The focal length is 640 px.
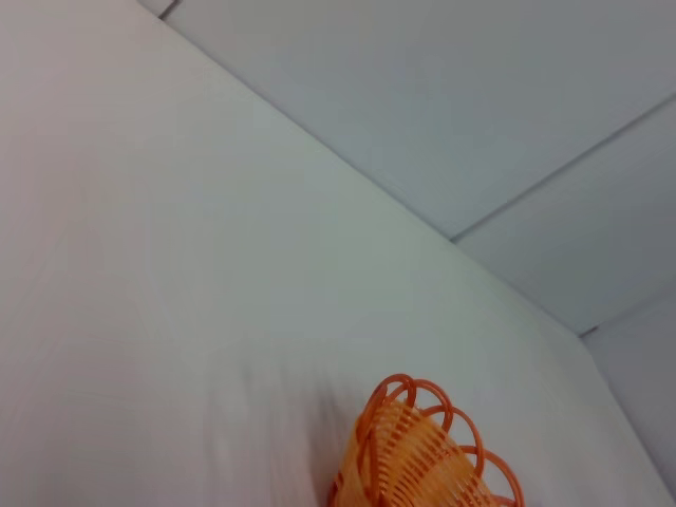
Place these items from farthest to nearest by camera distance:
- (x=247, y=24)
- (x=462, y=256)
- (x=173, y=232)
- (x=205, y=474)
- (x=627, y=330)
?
(x=627, y=330), (x=462, y=256), (x=247, y=24), (x=173, y=232), (x=205, y=474)

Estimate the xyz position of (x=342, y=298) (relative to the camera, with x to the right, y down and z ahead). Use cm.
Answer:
(0.7, 2.6, 39.5)

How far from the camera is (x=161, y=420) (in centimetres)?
22.6

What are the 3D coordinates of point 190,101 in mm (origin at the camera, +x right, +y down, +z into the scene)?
(-83, -92, 384)

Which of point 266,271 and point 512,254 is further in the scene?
point 512,254

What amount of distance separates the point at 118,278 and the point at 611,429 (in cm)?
67.3

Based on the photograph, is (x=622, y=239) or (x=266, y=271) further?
(x=622, y=239)

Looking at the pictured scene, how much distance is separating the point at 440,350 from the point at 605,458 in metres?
0.306

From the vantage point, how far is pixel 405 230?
0.573 meters

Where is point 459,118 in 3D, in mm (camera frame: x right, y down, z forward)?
(107, -114, 534)

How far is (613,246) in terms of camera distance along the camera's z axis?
28.99 inches

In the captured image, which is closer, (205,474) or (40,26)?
(205,474)

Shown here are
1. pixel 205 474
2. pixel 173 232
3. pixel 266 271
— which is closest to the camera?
pixel 205 474

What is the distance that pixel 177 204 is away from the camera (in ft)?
1.019

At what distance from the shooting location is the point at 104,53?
337 millimetres

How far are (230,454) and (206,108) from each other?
228 mm

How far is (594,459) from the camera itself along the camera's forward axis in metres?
0.628

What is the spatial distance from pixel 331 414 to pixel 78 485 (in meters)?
0.145

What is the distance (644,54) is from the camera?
517 mm

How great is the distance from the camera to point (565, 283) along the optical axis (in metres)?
0.784

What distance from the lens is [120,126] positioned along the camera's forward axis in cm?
31.1

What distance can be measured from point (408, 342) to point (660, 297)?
0.569m

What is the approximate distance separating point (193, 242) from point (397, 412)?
0.411ft
